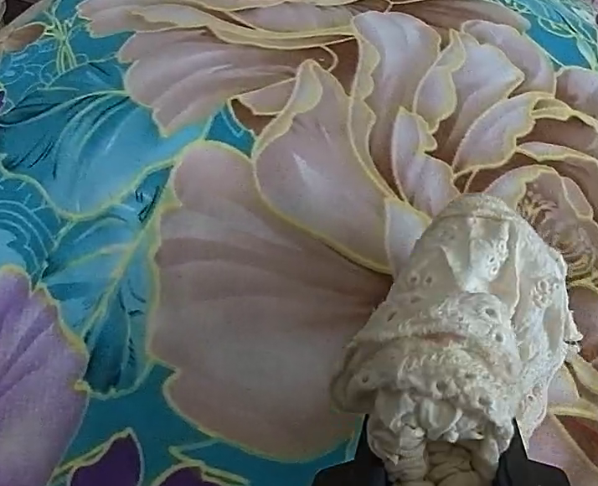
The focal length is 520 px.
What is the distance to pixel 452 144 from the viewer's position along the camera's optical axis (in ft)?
0.649

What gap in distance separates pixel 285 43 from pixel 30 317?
15.9cm

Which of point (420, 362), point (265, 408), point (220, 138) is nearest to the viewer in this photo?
point (420, 362)

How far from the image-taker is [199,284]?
16.9 cm

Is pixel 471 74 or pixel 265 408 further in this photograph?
pixel 471 74

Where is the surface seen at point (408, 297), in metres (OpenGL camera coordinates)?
(0.022, -0.011, -0.103)

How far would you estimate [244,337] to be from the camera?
160mm

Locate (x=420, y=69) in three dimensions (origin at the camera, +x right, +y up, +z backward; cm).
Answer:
(5.2, 8.0, -22.1)

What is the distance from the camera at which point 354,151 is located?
194 mm

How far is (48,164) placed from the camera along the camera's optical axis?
0.197 m

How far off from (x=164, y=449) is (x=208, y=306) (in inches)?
1.87

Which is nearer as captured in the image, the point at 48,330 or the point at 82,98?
the point at 48,330

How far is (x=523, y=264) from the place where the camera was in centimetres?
10.7

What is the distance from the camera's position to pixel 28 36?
0.822ft

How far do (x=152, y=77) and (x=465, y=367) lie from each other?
0.187 metres

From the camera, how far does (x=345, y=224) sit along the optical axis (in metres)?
0.177

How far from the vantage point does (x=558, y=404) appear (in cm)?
14.4

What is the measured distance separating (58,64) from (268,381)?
0.193 meters

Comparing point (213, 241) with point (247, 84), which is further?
point (247, 84)

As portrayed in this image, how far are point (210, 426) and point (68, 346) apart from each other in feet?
0.193

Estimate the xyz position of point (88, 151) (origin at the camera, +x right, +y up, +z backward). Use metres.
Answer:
(-0.088, 0.038, -0.198)

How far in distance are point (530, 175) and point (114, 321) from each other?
16.6cm

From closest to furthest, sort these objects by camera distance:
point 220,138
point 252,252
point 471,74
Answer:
point 252,252 < point 220,138 < point 471,74
